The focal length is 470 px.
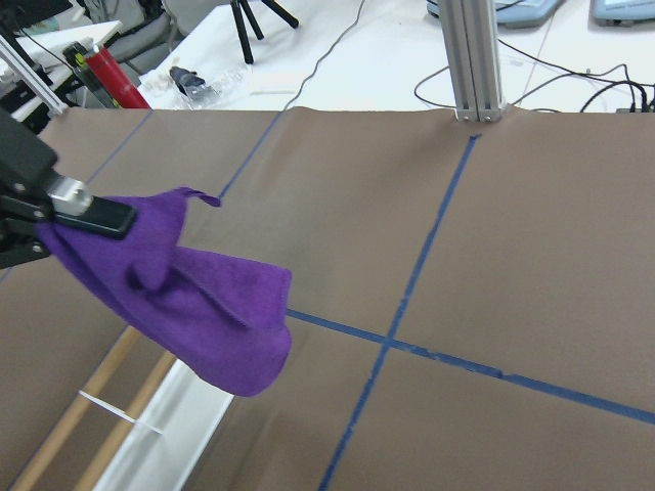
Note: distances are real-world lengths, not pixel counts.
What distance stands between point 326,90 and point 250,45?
0.44 m

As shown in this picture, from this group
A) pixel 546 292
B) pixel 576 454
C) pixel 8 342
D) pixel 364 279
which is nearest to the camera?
pixel 576 454

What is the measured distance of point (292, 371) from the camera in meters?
0.57

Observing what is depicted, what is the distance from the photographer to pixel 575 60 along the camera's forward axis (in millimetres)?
872

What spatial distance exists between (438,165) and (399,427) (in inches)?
14.83

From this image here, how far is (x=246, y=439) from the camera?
1.767ft

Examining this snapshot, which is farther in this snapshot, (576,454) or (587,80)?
(587,80)

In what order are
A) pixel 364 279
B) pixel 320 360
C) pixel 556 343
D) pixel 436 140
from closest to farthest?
pixel 556 343
pixel 320 360
pixel 364 279
pixel 436 140

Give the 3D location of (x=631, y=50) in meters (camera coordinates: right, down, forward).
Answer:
(0.538, -0.343, 0.835)

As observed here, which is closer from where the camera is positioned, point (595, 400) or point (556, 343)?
point (595, 400)

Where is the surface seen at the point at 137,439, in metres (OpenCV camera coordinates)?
(-0.236, 0.242, 0.584)

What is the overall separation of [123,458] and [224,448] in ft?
0.46

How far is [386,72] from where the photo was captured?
107.6 cm

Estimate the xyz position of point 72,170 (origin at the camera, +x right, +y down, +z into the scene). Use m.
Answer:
(-0.602, -0.173, 1.110)

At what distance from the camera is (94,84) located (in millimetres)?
1288

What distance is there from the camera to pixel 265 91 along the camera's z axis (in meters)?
1.21

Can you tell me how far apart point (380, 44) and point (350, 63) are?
0.09m

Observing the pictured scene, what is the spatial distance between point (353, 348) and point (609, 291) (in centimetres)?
28.2

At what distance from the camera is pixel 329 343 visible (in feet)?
1.89

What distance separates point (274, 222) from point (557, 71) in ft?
1.96

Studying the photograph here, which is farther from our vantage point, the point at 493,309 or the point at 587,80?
the point at 587,80

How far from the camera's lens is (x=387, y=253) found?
628 millimetres

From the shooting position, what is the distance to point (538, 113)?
681mm
